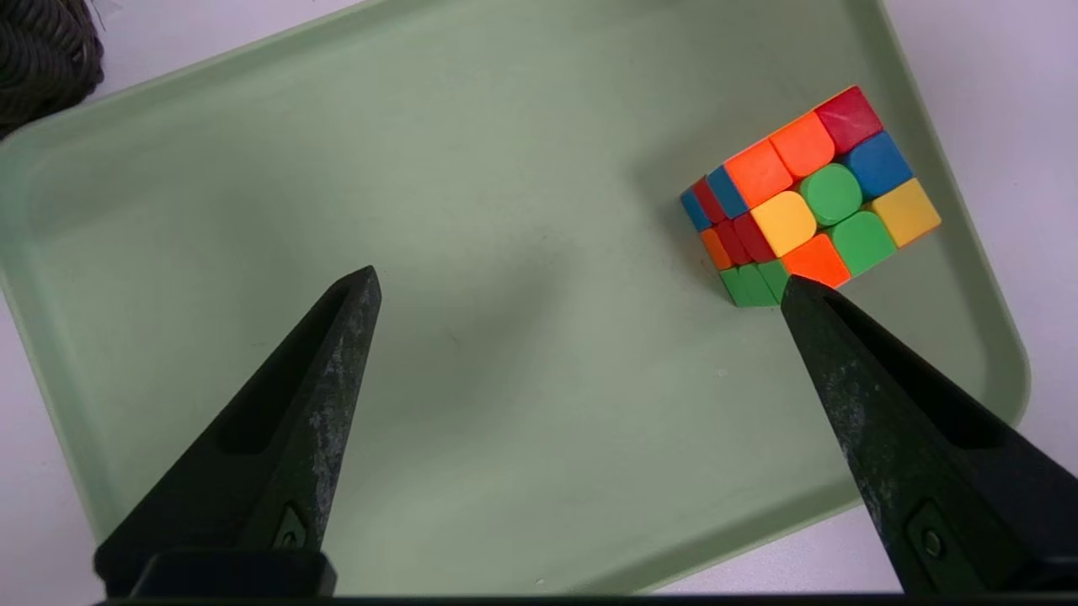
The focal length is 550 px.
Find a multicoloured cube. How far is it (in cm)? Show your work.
Location: (810, 207)
Endpoints: (764, 138), (849, 279)
Size in the image = sqrt((849 - 764)^2 + (279 - 138)^2) = 165 px
Actual size ≈ 5.5 cm
Depth = focal length * actual size / size in the image = 550 * 5.5 / 165 = 18.3 cm
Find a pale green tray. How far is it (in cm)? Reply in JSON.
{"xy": [461, 141], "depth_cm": 23.5}
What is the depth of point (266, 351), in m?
0.23
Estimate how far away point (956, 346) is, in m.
0.24
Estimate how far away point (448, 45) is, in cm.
23.6
